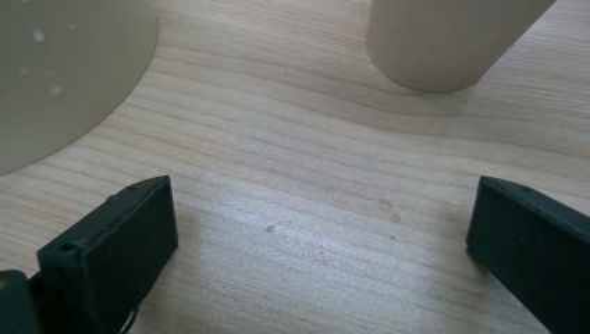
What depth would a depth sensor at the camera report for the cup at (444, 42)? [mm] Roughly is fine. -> Approximately 98 mm.
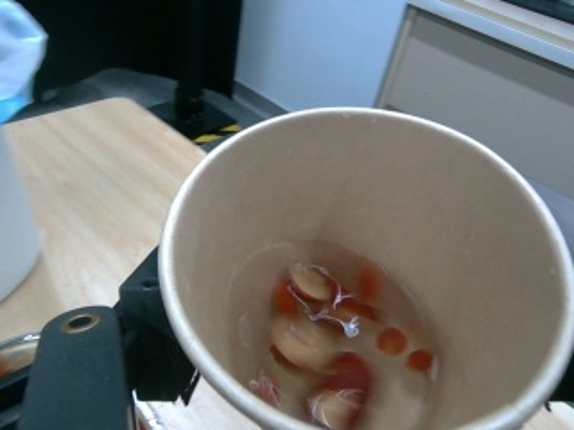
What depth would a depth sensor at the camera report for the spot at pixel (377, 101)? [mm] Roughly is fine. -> Approximately 1501 mm.
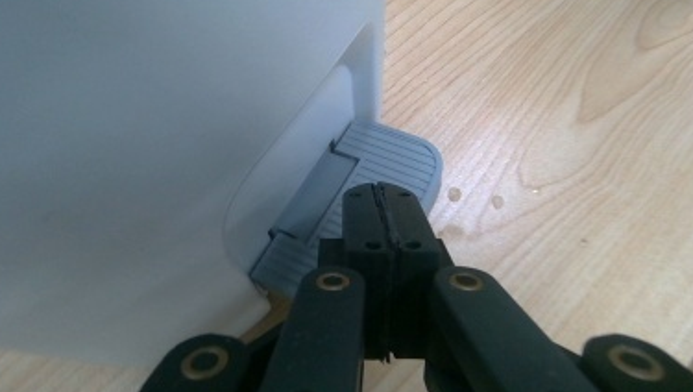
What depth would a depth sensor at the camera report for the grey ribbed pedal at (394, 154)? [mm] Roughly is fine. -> Approximately 122 mm.
